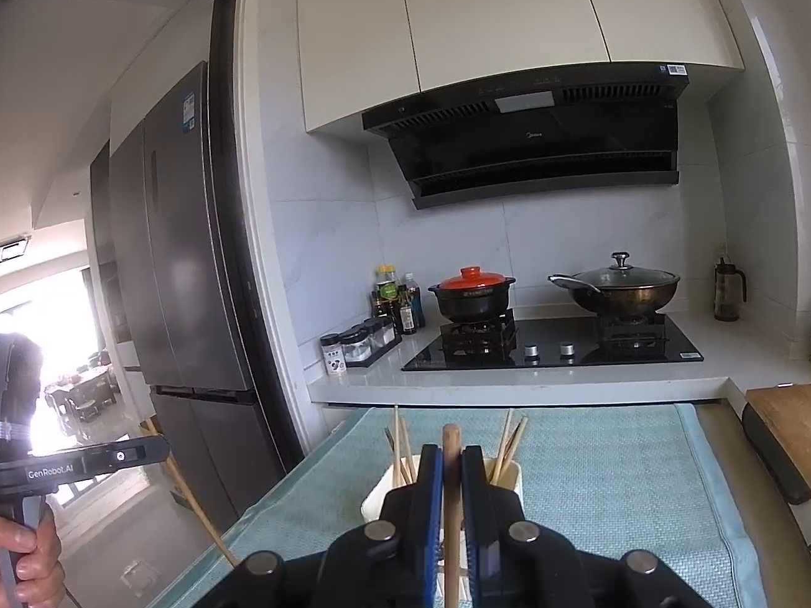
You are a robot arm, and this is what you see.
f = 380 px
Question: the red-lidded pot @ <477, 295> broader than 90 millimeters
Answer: yes

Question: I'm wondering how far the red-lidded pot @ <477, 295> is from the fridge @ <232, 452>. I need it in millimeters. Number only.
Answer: 976

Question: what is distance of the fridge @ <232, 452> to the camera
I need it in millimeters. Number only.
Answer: 1144

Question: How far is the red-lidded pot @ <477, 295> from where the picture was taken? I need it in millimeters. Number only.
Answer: 1012

